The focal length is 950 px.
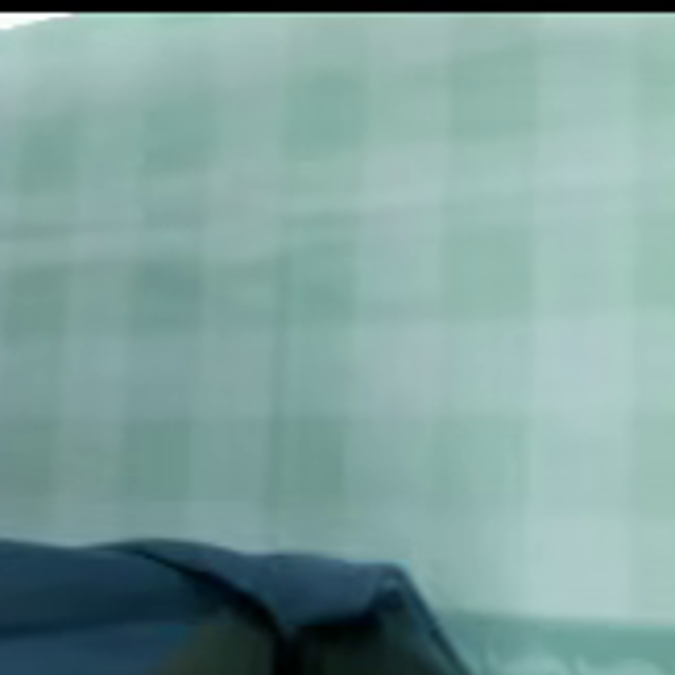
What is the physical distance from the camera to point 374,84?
0.46 meters

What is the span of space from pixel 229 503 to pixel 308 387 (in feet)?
0.22

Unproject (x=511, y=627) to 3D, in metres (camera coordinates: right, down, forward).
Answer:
(0.070, 0.117, 0.381)

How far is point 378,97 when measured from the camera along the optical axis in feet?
1.50

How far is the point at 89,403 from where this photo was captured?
0.48 metres

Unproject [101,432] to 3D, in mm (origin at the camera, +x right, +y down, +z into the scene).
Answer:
(-119, 48, 472)

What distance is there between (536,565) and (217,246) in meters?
0.21

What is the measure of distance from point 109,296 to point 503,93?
21.6 cm

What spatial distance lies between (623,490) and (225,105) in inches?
10.54

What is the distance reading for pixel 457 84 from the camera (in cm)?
44.6

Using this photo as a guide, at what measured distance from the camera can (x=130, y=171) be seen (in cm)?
49.8

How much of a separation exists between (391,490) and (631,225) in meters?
0.15

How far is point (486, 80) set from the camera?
1.447ft

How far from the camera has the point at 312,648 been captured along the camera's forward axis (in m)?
0.16

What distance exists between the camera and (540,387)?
400mm

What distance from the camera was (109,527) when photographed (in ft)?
1.50

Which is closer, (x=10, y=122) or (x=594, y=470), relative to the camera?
(x=594, y=470)

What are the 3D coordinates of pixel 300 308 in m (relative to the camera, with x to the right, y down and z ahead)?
(-0.018, -0.014, 0.449)

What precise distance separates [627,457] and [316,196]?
187 millimetres
